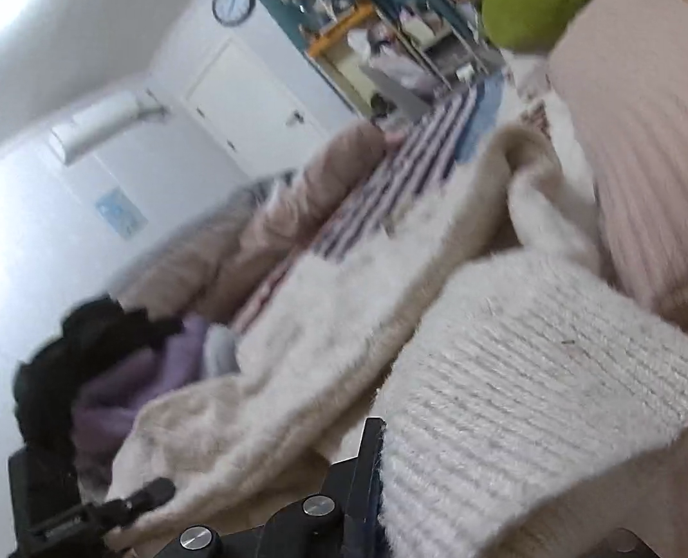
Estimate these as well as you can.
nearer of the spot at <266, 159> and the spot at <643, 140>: the spot at <643, 140>
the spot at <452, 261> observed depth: 21 centimeters
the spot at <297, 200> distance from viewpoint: 105 centimeters
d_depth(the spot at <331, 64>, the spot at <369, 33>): 38 centimeters
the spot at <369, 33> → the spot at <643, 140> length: 296 centimeters
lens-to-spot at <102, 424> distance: 41 centimeters
